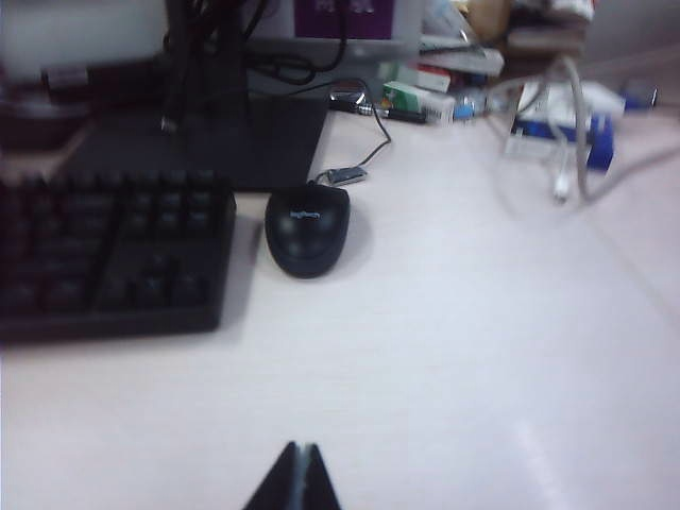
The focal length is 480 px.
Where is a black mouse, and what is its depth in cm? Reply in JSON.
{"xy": [308, 217], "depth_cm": 32.7}
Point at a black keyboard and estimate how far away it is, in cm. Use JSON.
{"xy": [109, 255], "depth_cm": 29.8}
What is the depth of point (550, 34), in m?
0.613
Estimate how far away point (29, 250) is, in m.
0.291
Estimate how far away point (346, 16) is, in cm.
53.6
